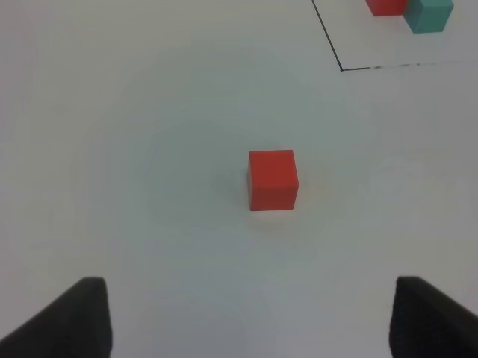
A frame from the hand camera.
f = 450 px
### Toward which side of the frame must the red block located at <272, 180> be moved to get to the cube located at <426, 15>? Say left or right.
Right

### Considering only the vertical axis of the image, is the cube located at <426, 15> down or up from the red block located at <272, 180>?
Up

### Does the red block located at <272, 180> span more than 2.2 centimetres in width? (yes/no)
Yes

